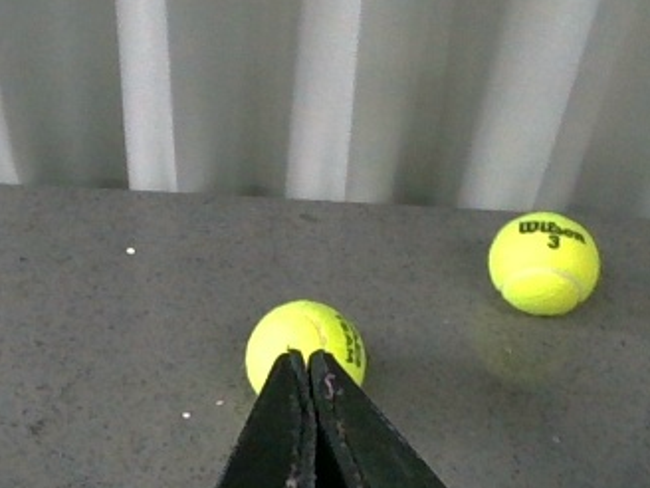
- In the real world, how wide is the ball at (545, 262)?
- 2.7 in
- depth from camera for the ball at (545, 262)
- 19.9 in
